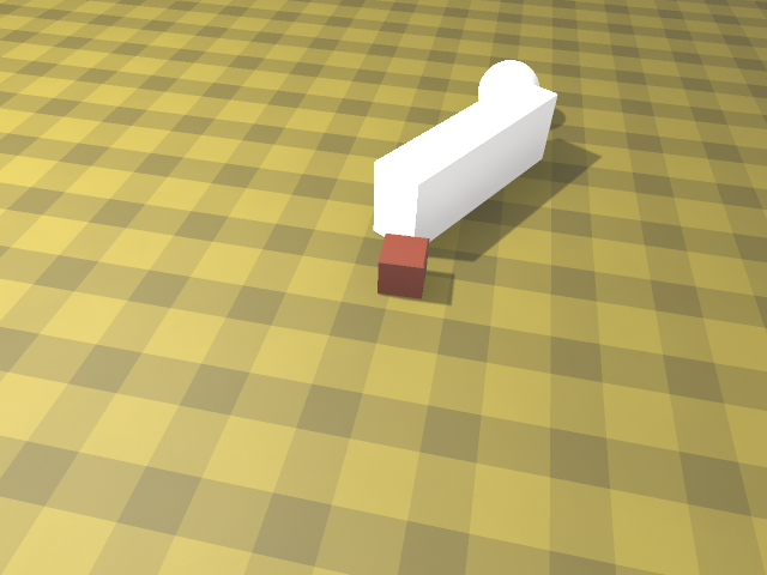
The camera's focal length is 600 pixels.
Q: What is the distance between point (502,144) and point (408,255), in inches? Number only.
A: 4.0
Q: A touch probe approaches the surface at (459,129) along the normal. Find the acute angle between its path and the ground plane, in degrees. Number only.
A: 90
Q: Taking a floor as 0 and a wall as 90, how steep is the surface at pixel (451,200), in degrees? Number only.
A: 90
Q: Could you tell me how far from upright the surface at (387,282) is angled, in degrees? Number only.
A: 0
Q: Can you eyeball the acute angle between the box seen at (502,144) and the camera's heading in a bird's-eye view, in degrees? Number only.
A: 41
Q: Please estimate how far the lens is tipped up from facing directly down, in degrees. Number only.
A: 45
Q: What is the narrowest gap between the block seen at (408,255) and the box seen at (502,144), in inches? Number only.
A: 0.4
